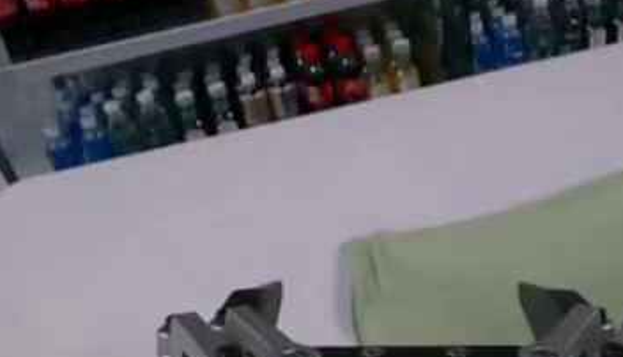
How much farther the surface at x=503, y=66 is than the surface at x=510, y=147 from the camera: 884 millimeters.
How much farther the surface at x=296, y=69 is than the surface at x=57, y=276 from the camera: 890 millimeters.
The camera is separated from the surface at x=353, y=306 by 378 millimeters.
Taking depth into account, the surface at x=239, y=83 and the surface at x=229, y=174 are 852 millimeters apart.
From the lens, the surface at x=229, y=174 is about 545 millimeters away.
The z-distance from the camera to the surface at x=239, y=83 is 1364 millimeters.
